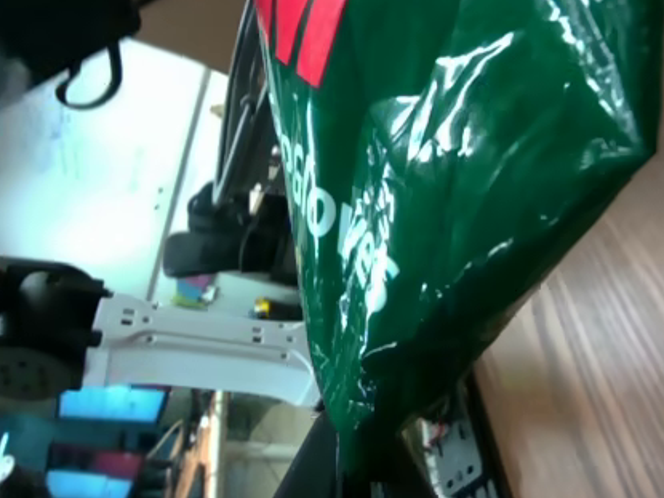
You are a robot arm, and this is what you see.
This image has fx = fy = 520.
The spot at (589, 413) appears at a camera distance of 388mm.
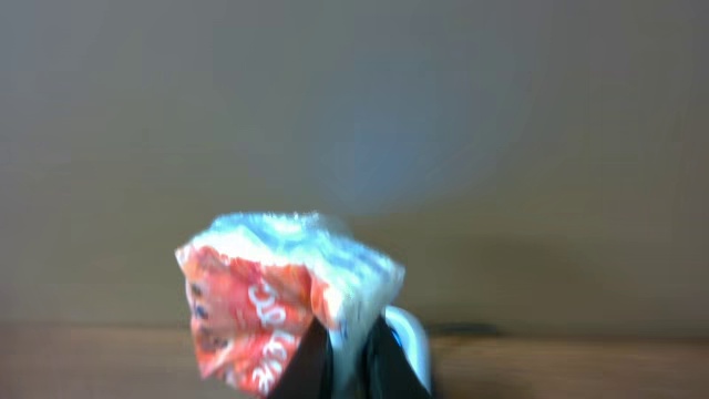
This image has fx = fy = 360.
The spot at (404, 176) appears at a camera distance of 201mm.
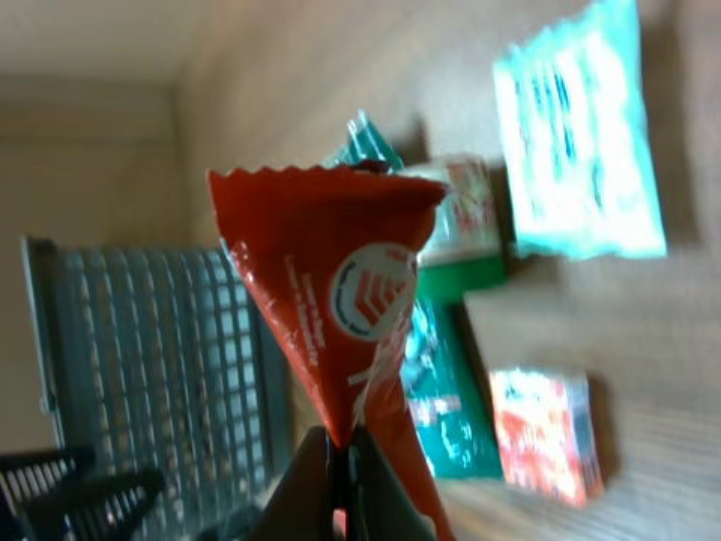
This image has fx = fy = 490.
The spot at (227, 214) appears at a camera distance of 83mm.
